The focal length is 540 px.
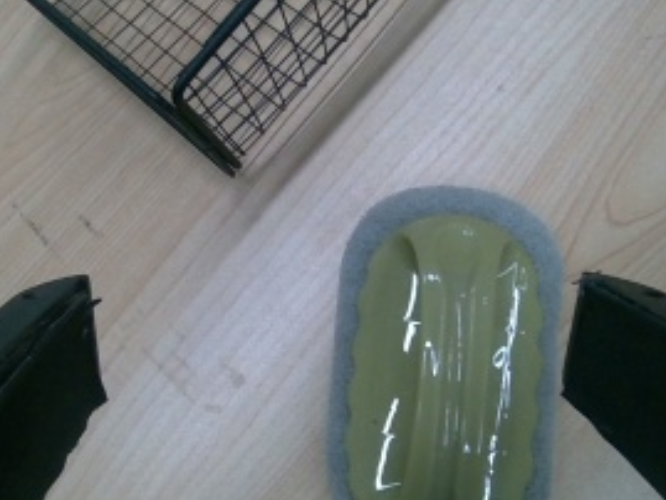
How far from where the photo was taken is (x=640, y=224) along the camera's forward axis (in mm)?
218

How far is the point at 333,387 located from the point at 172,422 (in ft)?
0.238

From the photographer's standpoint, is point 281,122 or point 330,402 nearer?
point 330,402

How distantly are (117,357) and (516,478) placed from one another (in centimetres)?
16.5

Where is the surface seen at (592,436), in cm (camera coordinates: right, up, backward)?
(9.5, -7.0, -20.8)

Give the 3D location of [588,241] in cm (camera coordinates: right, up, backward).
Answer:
(9.7, 0.3, -21.9)

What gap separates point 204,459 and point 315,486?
48 millimetres

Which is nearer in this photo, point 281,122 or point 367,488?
point 367,488

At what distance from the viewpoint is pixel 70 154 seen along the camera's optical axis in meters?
0.247

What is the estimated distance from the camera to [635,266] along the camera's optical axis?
21.5 cm

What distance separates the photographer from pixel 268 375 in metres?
0.222

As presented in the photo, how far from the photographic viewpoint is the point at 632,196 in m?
0.221

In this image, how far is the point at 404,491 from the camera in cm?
17.3

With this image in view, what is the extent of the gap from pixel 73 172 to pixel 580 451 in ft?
0.807

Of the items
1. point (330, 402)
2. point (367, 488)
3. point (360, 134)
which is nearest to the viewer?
point (367, 488)

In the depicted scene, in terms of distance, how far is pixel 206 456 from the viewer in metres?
0.219

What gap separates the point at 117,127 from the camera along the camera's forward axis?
0.246m
